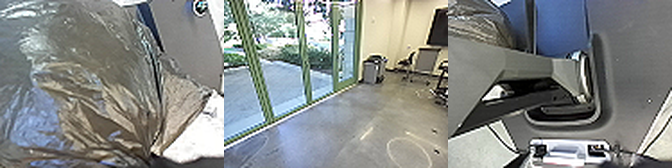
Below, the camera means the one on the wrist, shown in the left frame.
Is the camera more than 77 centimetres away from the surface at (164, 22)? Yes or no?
No

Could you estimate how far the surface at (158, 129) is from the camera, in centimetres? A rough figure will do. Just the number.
13

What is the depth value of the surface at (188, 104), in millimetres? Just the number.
136

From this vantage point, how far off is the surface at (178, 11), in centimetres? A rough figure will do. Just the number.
52

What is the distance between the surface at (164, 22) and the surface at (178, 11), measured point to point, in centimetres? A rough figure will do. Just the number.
7

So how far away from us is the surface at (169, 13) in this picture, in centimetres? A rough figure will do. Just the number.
50

